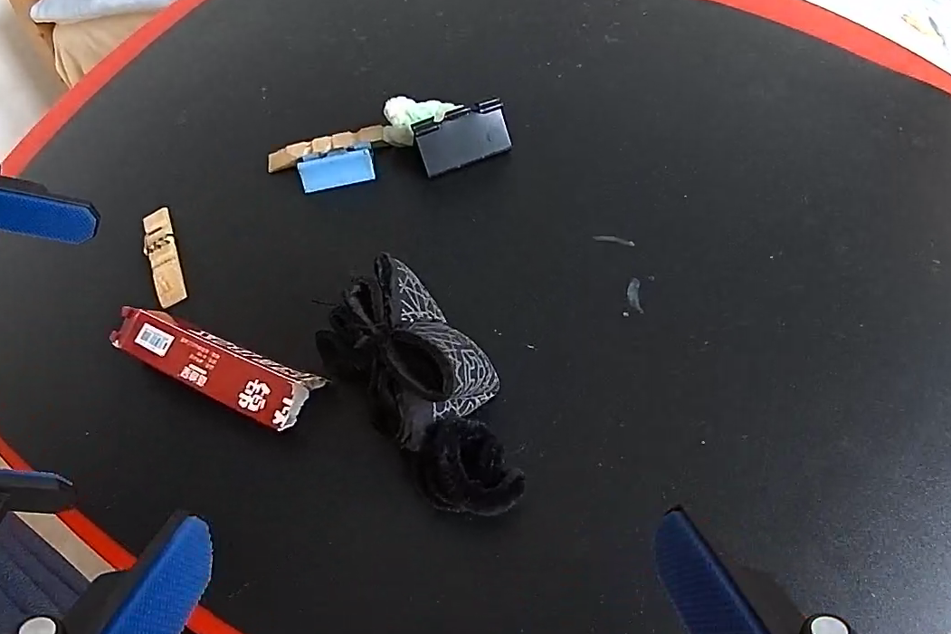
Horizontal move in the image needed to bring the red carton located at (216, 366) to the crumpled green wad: right.
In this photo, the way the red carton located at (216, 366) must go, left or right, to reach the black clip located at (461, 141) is right.
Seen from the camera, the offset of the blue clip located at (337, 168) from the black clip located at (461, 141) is 52 mm left, 9 mm down and 7 mm forward.
